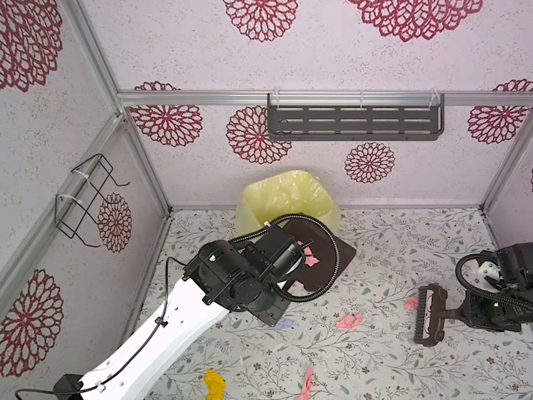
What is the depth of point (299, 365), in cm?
88.1
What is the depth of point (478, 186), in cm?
122.4
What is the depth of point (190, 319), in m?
0.408
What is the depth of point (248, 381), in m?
0.851
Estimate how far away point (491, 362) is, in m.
0.885
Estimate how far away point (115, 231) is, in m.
0.967
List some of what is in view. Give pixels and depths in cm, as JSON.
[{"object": "yellow paper scrap", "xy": [216, 385], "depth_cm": 83.4}, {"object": "pink paper scrap", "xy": [352, 320], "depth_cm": 94.6}]
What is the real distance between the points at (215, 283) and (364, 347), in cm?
60.6
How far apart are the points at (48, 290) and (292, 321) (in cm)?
57.2
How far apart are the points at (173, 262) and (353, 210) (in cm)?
63.8
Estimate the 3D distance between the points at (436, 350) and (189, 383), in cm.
64.6
